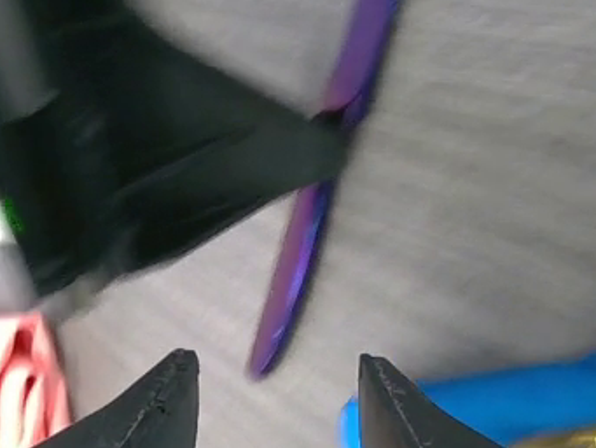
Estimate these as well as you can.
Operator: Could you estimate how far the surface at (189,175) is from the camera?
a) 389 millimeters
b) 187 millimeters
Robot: b) 187 millimeters
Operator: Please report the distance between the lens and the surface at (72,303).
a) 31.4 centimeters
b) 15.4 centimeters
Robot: b) 15.4 centimeters
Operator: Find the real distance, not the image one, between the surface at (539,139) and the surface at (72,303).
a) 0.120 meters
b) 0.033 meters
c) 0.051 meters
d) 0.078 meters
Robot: a) 0.120 meters
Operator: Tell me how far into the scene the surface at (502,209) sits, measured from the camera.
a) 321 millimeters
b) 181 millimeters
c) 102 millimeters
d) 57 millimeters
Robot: b) 181 millimeters
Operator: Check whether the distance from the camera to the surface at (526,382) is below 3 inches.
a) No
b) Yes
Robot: a) No
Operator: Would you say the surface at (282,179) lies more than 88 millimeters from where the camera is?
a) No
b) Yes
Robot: b) Yes
